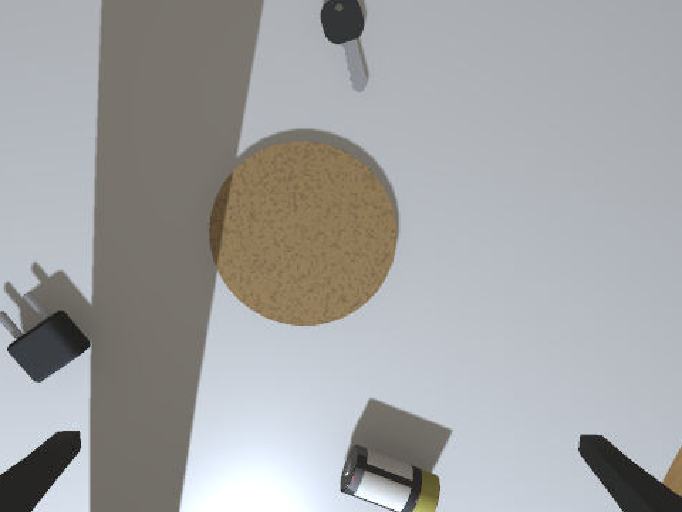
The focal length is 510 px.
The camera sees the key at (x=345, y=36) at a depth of 24.5 cm.
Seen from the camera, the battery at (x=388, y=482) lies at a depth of 27.5 cm.
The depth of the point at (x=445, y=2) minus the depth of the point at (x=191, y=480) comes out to -5.9 cm.
